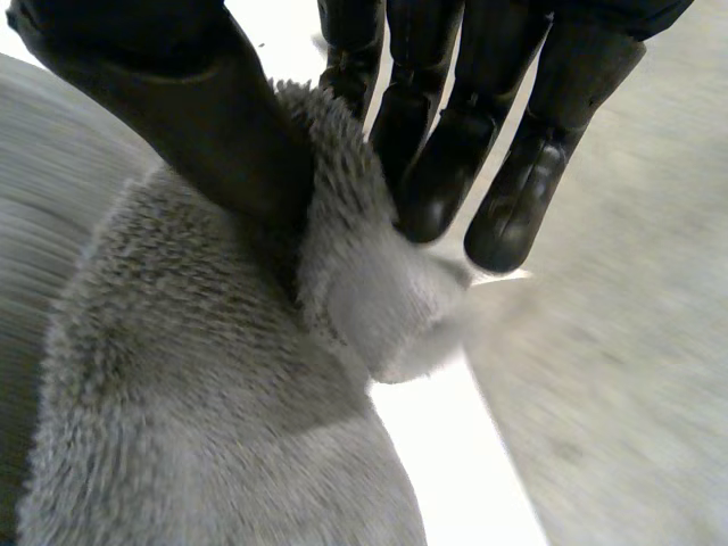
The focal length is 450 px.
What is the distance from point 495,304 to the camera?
61.0cm

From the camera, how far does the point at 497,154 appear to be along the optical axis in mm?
633

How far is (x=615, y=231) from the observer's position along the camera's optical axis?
1.795 feet

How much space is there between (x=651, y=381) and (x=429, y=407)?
27.1 centimetres

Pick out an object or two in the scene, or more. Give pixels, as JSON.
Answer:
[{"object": "towel", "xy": [229, 432]}]

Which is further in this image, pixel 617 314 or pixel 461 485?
pixel 617 314

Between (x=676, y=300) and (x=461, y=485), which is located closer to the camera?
(x=461, y=485)

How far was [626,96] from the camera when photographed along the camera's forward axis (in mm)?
563

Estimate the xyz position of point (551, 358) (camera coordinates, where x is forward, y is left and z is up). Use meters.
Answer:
(0.564, -0.241, -0.113)

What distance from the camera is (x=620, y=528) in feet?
1.64

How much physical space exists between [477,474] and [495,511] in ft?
0.13

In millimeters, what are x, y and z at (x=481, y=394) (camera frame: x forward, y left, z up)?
(599, -163, -167)

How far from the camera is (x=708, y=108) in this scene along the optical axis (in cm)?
51.6

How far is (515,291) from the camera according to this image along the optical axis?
598 mm

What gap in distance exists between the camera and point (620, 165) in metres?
0.56

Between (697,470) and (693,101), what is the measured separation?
0.42 meters

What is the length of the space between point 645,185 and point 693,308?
15.3cm
